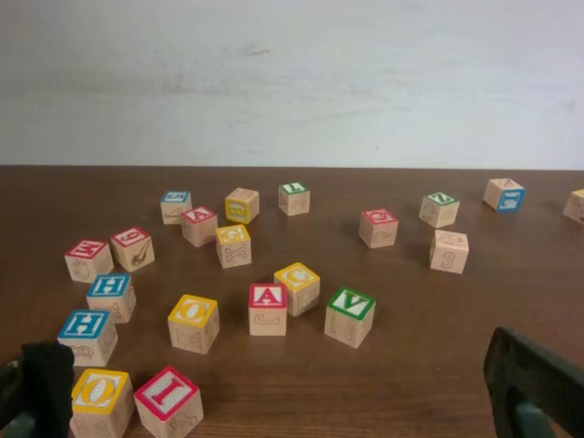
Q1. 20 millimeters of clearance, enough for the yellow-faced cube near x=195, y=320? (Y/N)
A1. N

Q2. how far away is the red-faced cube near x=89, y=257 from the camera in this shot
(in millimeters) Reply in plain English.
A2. The camera is separated from the red-faced cube near x=89, y=257 by 368 millimeters.

